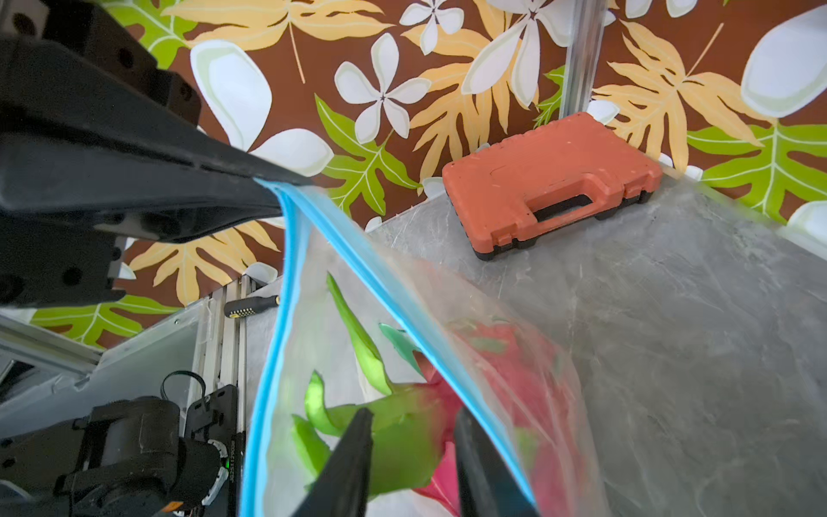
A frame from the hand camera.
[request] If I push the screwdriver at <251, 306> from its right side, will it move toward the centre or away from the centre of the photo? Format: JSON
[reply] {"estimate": "away from the centre"}
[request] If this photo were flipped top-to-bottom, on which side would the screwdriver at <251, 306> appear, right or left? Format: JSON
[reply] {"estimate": "left"}
